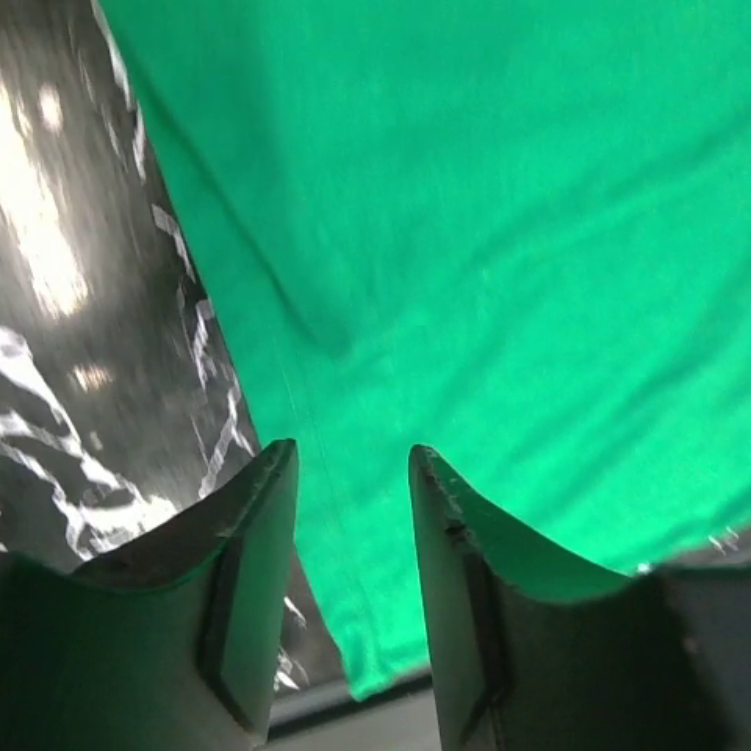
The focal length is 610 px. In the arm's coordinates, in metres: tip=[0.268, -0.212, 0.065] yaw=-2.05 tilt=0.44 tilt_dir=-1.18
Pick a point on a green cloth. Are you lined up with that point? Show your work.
Green cloth: at (534, 238)
Spot straight below the gripper: (306, 360)
Error right in the picture ~ 0.073 m
Error up in the picture ~ 0.035 m
Picture right, in the arm's axes = (cos(yaw), sin(yaw)) = (cos(-2.05), sin(-2.05)) = (-0.461, -0.887)
Picture up, in the arm's axes = (-sin(yaw), cos(yaw)) = (0.887, -0.461)
Move = error right * picture right + error up * picture up = 0.073 * (-0.461, -0.887) + 0.035 * (0.887, -0.461) = (-0.003, -0.081) m
New position = tip + move = (0.268, -0.212) + (-0.003, -0.081) = (0.265, -0.293) m
Distance to move = sqrt((-0.003)**2 + (-0.081)**2) = 0.081 m
Lined up (within 0.02 m)? 0.081 >= 0.02, so no
